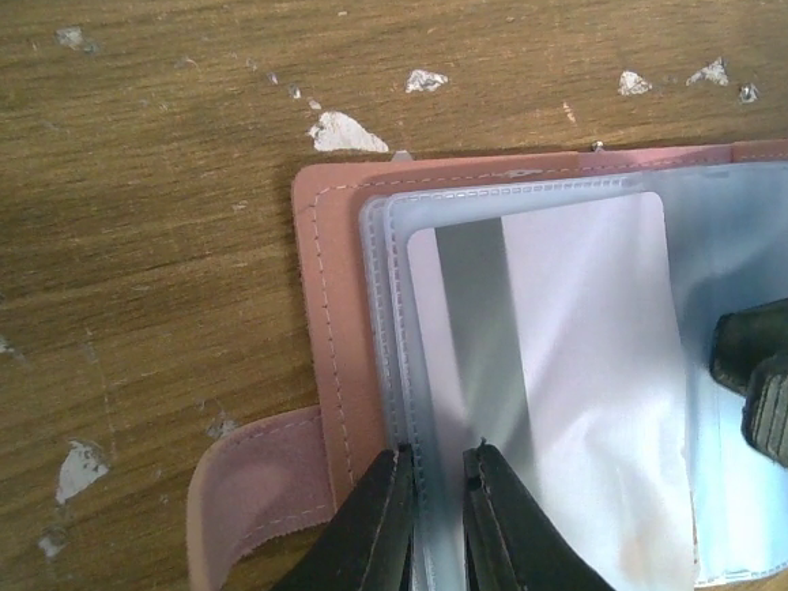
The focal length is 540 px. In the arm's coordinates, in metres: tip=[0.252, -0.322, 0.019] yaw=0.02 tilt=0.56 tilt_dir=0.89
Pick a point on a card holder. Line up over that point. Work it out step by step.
Card holder: pixel (331, 369)
Going straight down, the gripper lands at: (436, 482)
Gap right in the image ≈ -0.018 m
Gap up in the image ≈ 0.020 m
Image right, in the arm's axes = (cos(yaw), sin(yaw)) = (cos(0.02), sin(0.02)) = (1.000, 0.020)
Image up, in the arm's axes = (-sin(yaw), cos(yaw)) = (-0.020, 1.000)
Move = gap right × image right + gap up × image up = -0.018 × (1.000, 0.020) + 0.020 × (-0.020, 1.000) = (-0.018, 0.020) m
New position = tip + move = (0.252, -0.322) + (-0.018, 0.020) = (0.234, -0.302) m
Length of the move = √((-0.018)² + 0.020²) = 0.027 m
Lined up before the move (within 0.02 m)? 0.027 ≥ 0.02, so no
